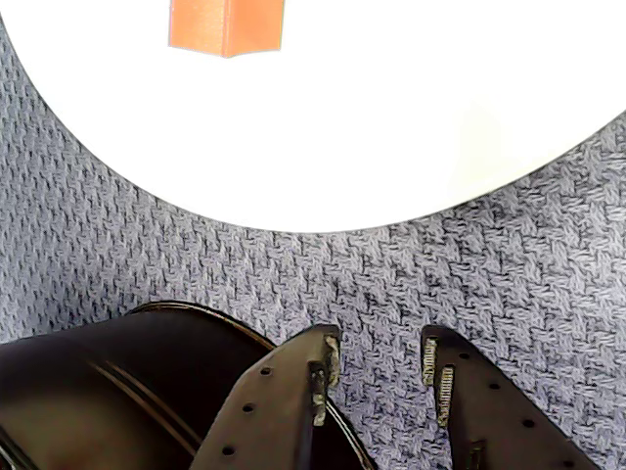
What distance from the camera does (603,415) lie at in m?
0.13

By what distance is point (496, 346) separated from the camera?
0.465 feet

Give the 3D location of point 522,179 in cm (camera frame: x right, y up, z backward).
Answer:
(4.2, 1.3, -12.6)

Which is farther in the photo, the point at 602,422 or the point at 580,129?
the point at 602,422

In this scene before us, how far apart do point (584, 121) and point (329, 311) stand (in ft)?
0.33

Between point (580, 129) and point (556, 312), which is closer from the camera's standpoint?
point (580, 129)

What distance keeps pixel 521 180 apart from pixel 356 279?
0.06 meters

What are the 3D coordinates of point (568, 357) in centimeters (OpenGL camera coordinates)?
(5.9, -3.4, -13.1)

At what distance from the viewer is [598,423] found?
13.0 centimetres

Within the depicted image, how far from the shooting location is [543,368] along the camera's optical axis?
5.35 inches

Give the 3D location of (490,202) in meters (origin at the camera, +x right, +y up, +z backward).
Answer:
(0.035, 0.008, -0.133)

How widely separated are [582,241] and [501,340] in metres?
0.04

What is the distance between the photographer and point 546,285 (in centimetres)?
13.0

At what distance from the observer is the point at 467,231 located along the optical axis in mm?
138

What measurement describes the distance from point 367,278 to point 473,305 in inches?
1.29

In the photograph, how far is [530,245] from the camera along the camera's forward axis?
0.13m

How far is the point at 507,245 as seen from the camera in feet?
0.44

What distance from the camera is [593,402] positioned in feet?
0.42

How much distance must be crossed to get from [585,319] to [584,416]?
0.03 meters
